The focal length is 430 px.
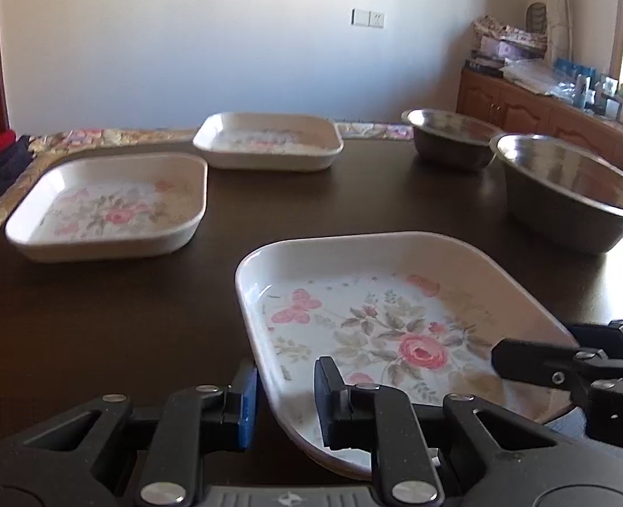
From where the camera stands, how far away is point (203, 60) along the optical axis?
191.7 centimetres

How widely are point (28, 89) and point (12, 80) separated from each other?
11.3 cm

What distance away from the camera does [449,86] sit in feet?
7.361

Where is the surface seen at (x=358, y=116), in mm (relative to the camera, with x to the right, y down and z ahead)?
(259, -751, 2245)

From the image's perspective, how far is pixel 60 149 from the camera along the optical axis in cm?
110.8

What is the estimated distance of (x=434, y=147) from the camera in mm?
432

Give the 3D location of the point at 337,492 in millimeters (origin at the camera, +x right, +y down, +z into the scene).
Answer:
(4, 37, 59)

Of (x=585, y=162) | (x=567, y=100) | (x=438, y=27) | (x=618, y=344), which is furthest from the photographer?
(x=438, y=27)

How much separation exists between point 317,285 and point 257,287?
0.107 ft

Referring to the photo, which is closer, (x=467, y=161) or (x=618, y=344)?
(x=618, y=344)

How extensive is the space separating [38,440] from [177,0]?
2.168 meters

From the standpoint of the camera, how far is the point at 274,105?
2.118 meters

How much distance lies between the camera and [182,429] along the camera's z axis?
7.7 centimetres

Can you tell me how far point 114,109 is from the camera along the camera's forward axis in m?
1.925

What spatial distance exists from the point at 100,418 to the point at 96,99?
2238mm

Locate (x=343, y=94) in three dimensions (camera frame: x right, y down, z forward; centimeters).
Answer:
(17.8, -84.9, 216.5)

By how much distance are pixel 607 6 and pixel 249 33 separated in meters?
1.819

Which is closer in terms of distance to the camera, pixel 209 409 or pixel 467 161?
pixel 209 409

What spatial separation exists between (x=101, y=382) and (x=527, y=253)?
0.311m

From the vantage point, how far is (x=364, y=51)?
81.14 inches

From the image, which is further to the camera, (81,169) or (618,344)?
(81,169)

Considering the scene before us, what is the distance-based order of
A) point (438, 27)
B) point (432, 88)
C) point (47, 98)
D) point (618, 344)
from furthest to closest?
1. point (432, 88)
2. point (438, 27)
3. point (47, 98)
4. point (618, 344)

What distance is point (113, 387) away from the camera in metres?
0.172
